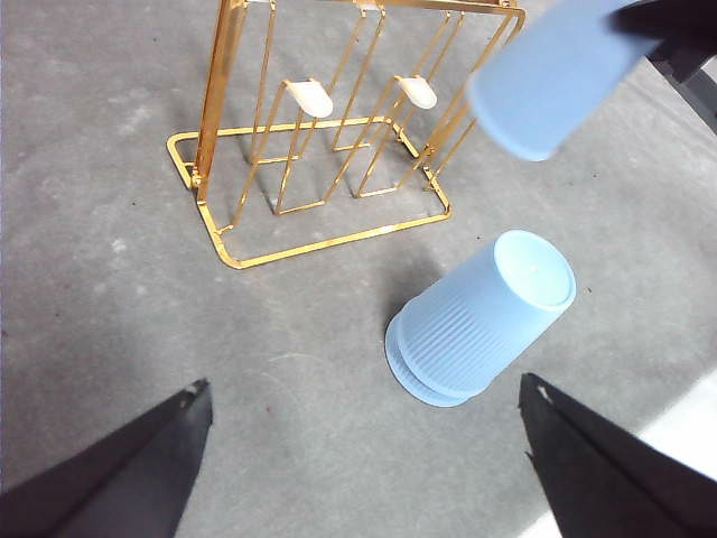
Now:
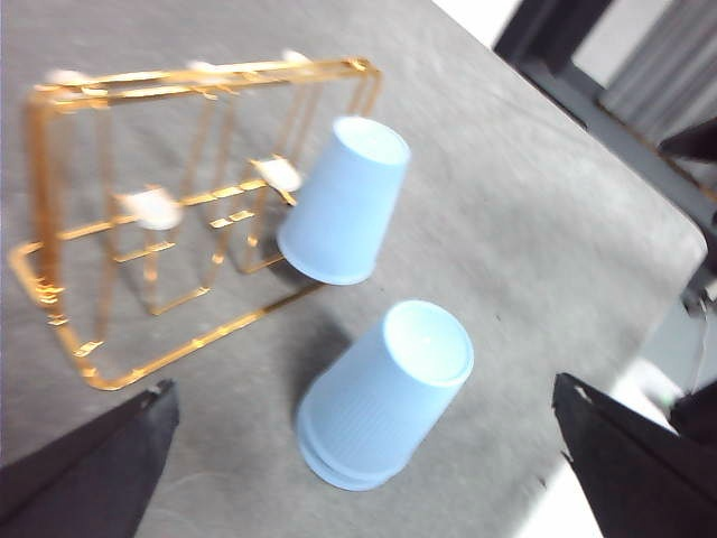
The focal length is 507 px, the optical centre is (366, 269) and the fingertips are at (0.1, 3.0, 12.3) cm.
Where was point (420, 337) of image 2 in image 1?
[527, 264]
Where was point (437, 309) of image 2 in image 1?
[545, 243]
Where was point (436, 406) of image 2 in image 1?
[531, 329]
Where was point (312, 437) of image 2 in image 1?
[400, 345]
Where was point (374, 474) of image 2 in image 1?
[453, 391]
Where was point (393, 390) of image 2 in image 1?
[494, 305]
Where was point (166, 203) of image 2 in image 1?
[324, 95]
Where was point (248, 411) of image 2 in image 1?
[346, 314]
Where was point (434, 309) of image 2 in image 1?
[542, 242]
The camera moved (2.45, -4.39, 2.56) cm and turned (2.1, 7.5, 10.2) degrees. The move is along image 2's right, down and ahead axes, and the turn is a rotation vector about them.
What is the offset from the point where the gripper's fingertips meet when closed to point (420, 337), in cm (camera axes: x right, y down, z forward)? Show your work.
Same point in image 1: (527, 264)
Lens distortion: small
Corrected for the turn = (527, 264) rotated by (-2.1, -7.5, -10.2) degrees = (455, 261)
Shift in y = 261 - 337 = -76 px
Pixels from centre = 261 - 269 = -8 px
Depth = (focal length * move down - pixels from centre * move ahead) / shift = (507 * (-4.39) - (-8) * 2.56) / (-76) = (-2225.73 - (-20.48)) / (-76) = -2205.25 / (-76) = 29.0 cm
Right of the camera = (x - centre x) * depth / focal length = (420 - 366) * 29.0 / 507 = 3.1 cm
Down from the camera = (y - centre y) * depth / focal length = (337 - 269) * 29.0 / 507 = 3.9 cm
From the fingertips = (right, down, depth) - fingertips = (3.1, 3.9, 29.0) - (0.1, 3.0, 12.3) = (3.0, 0.9, 16.7) cm
Would the fingertips close on that exact spot? no
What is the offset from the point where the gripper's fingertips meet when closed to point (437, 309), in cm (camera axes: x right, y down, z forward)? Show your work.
Same point in image 1: (545, 243)
Lens distortion: small
Corrected for the turn = (545, 243) rotated by (-2.1, -7.5, -10.2) degrees = (468, 238)
Shift in y = 238 - 309 = -71 px
Pixels from centre = 238 - 269 = -31 px
Depth = (focal length * move down - pixels from centre * move ahead) / shift = (507 * (-4.39) - (-31) * 2.56) / (-71) = (-2225.73 - (-79.36)) / (-71) = -2146.37 / (-71) = 30.2 cm
Right of the camera = (x - centre x) * depth / focal length = (437 - 366) * 30.2 / 507 = 4.2 cm
Down from the camera = (y - centre y) * depth / focal length = (309 - 269) * 30.2 / 507 = 2.4 cm
From the fingertips = (right, down, depth) - fingertips = (4.2, 2.4, 30.2) - (0.1, 3.0, 12.3) = (4.1, -0.6, 17.9) cm
Would the fingertips close on that exact spot? no
